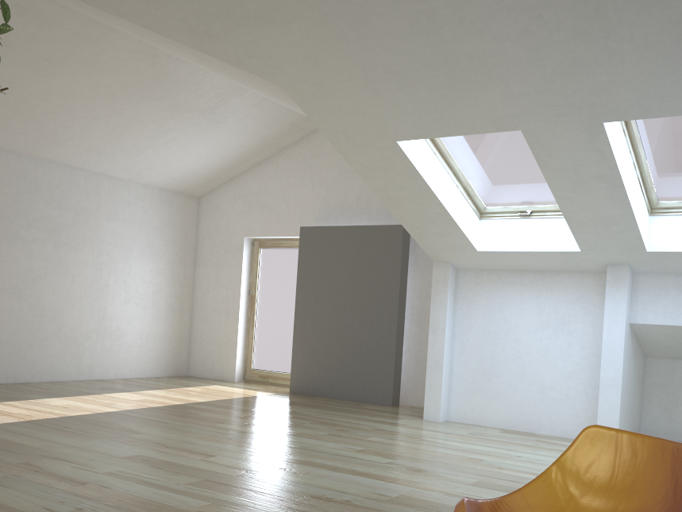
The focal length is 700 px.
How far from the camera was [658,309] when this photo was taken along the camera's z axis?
21.0 feet

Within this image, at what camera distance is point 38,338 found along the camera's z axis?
897 centimetres

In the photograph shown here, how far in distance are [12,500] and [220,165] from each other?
7.22 meters

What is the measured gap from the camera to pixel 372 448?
5614 mm

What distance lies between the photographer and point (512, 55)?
451 cm

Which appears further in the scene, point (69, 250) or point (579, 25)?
point (69, 250)

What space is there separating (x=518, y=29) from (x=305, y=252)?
5.60 metres

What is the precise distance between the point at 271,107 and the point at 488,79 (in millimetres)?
4848

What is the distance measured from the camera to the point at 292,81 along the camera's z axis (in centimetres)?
544

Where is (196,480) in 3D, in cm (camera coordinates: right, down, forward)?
(-88, 136, 421)

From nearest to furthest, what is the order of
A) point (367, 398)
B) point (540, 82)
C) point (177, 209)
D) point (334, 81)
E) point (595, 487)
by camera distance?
point (595, 487), point (540, 82), point (334, 81), point (367, 398), point (177, 209)

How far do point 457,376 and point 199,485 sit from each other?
157 inches

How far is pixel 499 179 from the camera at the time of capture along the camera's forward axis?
6523 millimetres

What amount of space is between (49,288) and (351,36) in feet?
19.7

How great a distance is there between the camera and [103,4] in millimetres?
5280

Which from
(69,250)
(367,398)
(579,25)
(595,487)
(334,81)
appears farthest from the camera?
(69,250)

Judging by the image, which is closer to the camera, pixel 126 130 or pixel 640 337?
pixel 640 337

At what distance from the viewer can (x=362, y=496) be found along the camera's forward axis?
4.02 m

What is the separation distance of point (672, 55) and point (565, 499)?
9.65 feet

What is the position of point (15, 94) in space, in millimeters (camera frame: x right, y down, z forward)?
(-3394, -1666, 7777)

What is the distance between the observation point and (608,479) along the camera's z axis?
7.45 ft

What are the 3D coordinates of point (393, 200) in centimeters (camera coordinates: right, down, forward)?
(49, -52, 665)

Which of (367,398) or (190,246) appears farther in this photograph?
(190,246)
